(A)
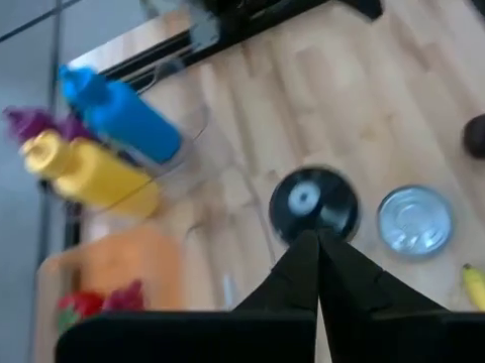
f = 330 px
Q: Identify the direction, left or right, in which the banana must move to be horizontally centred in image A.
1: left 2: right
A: 1
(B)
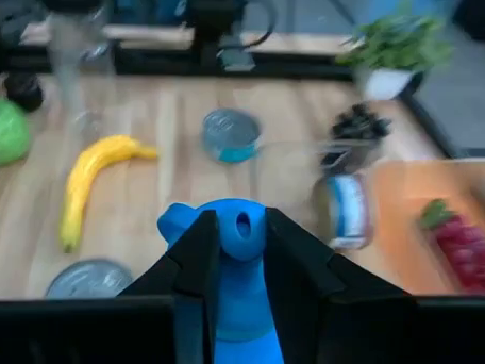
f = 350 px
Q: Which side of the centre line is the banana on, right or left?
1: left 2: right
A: 1
